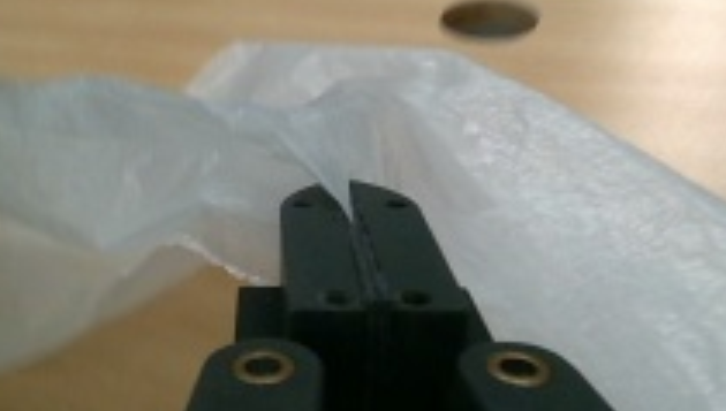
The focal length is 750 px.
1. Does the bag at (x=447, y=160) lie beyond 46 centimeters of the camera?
no
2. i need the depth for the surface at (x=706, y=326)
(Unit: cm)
Approximately 22.7 centimeters.
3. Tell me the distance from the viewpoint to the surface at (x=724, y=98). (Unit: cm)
About 32.9 centimeters.
